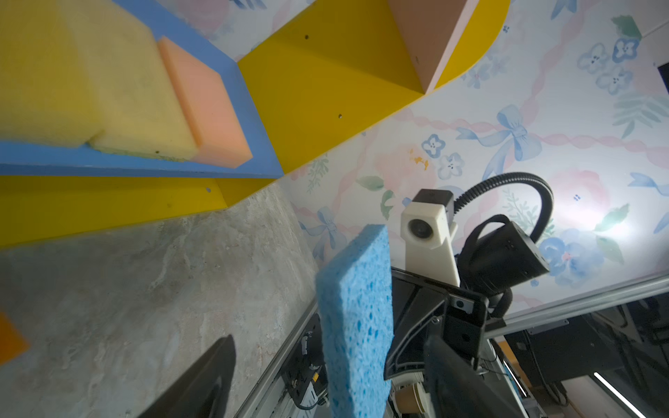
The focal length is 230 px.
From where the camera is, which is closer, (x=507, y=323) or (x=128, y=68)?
(x=128, y=68)

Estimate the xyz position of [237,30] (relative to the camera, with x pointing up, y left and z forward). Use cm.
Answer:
(49.0, 26.1, 66.3)

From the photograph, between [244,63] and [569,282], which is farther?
[569,282]

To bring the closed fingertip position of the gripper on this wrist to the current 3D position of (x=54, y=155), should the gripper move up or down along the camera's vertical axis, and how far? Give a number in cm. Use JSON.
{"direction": "up", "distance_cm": 8.2}

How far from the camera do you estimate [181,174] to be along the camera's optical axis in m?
0.216

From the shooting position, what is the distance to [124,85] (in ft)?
0.534

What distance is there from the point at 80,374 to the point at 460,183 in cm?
78.9

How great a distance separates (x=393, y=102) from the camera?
0.354 m

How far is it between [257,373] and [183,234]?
0.238 m

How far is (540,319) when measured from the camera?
659mm

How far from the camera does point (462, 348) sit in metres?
0.207

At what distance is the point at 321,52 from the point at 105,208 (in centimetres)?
35.1

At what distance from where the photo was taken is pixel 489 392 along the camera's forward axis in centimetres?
6.4

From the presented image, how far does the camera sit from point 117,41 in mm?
171

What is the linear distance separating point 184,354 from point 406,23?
0.480 meters

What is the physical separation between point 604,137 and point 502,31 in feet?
1.151

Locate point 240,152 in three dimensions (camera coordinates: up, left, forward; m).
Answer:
(0.063, 0.096, 0.254)

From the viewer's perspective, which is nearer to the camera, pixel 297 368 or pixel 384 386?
pixel 384 386

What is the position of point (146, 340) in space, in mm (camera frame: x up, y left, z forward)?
(-130, 202, 258)

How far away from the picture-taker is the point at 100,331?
0.228m

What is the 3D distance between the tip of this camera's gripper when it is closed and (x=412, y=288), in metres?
0.141

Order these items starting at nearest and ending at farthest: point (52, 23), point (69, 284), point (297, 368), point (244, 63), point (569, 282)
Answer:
point (52, 23) → point (69, 284) → point (244, 63) → point (297, 368) → point (569, 282)

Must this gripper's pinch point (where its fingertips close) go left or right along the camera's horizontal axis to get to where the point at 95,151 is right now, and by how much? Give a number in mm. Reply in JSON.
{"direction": "left", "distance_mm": 148}

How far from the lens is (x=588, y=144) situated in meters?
0.584

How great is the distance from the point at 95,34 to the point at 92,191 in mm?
169

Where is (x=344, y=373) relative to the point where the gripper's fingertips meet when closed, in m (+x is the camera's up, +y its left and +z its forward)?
(-0.012, -0.007, 0.005)

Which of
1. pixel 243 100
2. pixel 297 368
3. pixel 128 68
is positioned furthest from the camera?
pixel 297 368
